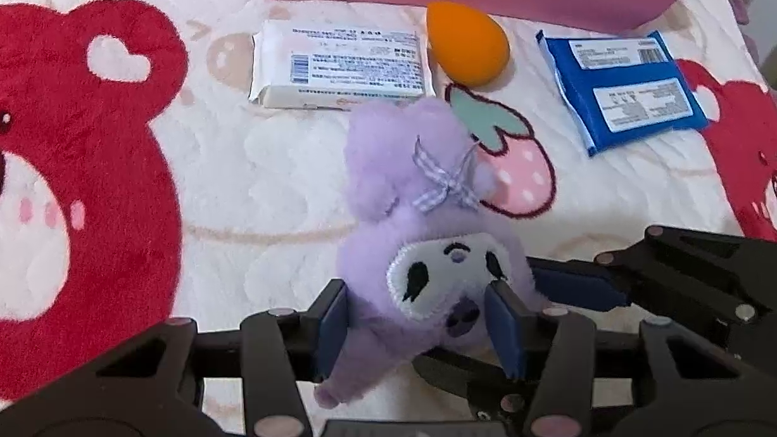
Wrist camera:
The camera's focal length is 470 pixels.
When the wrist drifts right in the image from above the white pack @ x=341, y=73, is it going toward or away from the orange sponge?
Toward
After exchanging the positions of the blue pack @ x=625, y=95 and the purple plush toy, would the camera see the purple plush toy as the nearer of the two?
No
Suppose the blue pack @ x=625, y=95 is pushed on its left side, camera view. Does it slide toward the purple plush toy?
No
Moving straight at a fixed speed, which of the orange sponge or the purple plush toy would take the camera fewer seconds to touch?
The purple plush toy
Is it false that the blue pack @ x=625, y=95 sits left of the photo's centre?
Yes
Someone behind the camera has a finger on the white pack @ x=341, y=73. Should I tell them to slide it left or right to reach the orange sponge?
Right
